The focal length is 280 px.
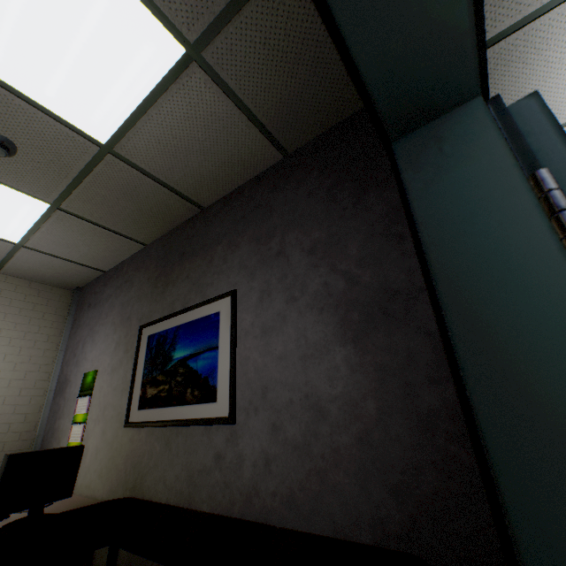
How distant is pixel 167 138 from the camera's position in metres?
2.05

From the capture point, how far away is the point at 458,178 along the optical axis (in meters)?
0.61

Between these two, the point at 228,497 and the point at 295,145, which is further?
the point at 295,145

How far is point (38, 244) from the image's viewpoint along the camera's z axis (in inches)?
124

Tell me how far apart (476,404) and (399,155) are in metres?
0.58

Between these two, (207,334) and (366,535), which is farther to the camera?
(207,334)

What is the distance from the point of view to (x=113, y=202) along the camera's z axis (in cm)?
262

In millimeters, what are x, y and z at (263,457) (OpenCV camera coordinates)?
(-110, 965, 1563)

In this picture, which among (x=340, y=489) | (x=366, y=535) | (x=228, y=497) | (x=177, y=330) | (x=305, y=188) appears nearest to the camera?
(x=366, y=535)

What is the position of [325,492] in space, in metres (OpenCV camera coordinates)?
(0.20, 0.97, 1.32)

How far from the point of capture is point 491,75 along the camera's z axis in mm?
1779

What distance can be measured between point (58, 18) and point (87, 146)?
2.62 feet

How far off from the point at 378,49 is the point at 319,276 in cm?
124

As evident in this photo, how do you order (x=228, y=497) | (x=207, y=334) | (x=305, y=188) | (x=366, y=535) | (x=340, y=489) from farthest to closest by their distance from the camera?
1. (x=207, y=334)
2. (x=305, y=188)
3. (x=228, y=497)
4. (x=340, y=489)
5. (x=366, y=535)

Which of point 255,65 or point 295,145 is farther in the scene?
point 295,145

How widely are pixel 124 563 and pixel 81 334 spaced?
102 inches

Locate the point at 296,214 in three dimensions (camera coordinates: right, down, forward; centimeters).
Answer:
(10, -48, 198)

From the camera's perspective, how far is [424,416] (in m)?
1.18

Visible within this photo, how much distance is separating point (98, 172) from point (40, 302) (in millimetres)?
2772

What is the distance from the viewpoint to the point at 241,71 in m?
1.67

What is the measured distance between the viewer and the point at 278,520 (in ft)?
4.62

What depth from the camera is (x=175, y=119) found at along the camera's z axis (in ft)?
6.31

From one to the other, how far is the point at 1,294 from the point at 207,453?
3761mm
